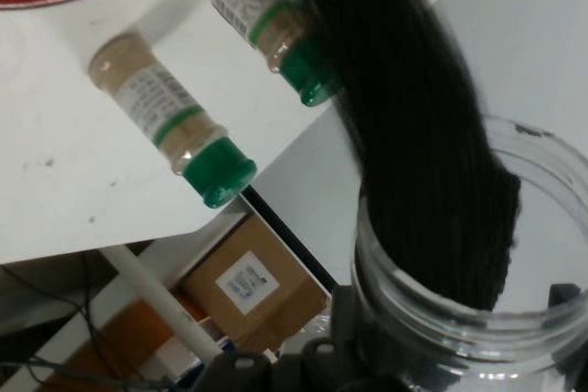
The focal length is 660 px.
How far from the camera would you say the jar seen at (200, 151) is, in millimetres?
357 mm.
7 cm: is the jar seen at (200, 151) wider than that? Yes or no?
No.
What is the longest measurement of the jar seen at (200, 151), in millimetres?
Around 105 mm long.
